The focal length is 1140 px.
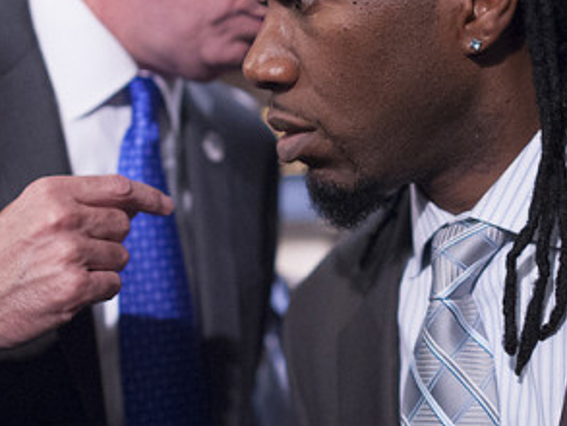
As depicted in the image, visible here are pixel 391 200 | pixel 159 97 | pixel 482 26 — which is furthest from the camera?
pixel 159 97

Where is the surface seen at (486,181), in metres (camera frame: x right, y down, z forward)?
(0.24, -0.04, 1.32)

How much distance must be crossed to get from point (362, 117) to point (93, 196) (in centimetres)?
32

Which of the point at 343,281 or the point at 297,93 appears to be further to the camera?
the point at 343,281

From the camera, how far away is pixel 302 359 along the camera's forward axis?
158 cm

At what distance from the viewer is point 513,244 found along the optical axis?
1257 mm

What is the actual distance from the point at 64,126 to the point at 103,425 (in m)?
0.46

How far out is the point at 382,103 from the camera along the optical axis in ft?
4.10

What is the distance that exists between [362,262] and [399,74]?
15.3 inches

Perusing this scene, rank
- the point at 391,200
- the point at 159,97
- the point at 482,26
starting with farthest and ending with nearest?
the point at 159,97, the point at 391,200, the point at 482,26

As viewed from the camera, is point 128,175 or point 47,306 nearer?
point 47,306

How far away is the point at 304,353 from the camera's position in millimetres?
1575

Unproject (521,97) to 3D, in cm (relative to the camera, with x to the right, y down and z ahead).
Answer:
(27, -13, 130)

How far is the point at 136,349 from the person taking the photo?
1.67 metres

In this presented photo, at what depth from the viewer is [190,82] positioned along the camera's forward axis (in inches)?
79.5

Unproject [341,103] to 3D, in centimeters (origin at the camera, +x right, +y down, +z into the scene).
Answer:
(6, -12, 126)

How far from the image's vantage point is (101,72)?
5.78 ft

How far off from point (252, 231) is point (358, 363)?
53 cm

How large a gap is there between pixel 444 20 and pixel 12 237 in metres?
0.54

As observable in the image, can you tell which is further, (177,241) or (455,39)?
(177,241)

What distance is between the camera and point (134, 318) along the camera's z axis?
5.53 ft

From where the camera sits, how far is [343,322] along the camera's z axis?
152 cm

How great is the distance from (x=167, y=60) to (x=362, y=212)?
58cm
